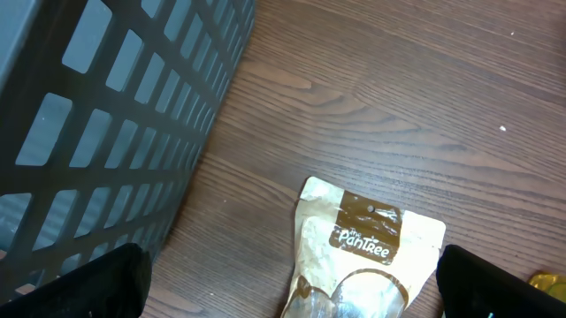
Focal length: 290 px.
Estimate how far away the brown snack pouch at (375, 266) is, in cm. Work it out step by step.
True size: about 14.2 cm
Edge pixels: (295, 246), (426, 279)
Size in the image = sqrt((426 - 295)^2 + (279 - 246)^2) = 135 px
Distance = focal length * true size / size in the image = 290 * 14.2 / 135 = 30.5 cm
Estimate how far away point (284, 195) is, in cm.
32.4
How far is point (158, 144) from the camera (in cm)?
20.1
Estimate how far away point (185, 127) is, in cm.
23.7
